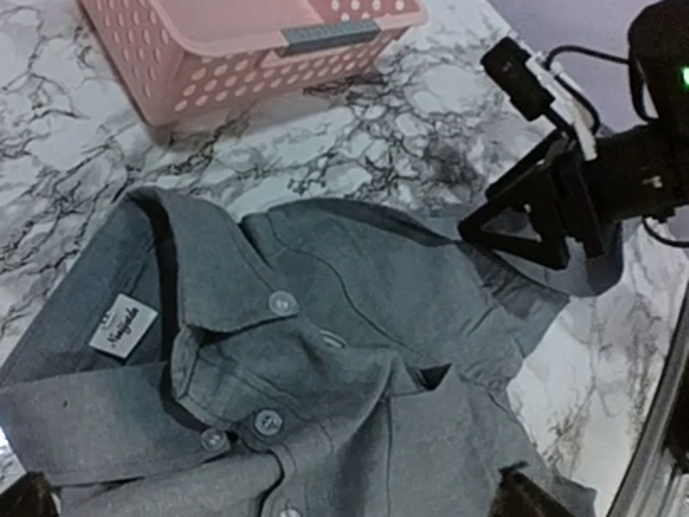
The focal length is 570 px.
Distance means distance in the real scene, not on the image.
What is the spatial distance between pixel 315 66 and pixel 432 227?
13.8cm

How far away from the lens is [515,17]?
0.69 metres

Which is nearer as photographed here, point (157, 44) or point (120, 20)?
point (157, 44)

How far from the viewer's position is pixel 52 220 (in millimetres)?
273

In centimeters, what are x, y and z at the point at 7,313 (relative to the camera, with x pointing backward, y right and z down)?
(-24.2, -16.1, 2.9)

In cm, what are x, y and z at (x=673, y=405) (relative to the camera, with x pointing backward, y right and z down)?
(-51.9, 34.2, 15.5)

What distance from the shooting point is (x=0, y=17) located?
29.8cm

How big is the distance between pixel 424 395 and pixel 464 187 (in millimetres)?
234

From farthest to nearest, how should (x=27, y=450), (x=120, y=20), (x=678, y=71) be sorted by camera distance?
(x=120, y=20) → (x=678, y=71) → (x=27, y=450)

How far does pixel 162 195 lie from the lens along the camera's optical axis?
10.44 inches

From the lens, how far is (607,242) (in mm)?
348

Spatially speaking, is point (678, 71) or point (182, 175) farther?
point (182, 175)

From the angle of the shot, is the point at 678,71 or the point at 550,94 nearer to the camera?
the point at 678,71

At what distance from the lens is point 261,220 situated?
322mm

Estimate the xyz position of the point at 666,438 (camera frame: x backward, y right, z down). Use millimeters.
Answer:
(-492, 321, 180)

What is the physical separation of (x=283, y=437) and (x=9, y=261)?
161mm

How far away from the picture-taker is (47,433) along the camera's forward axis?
0.21 metres

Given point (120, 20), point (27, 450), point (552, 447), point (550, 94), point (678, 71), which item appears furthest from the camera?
point (552, 447)

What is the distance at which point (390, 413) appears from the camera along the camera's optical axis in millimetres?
249

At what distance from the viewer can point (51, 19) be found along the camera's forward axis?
317mm

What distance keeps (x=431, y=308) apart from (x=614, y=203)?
136mm

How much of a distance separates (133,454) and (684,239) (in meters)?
0.71

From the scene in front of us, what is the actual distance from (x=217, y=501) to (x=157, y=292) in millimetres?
116
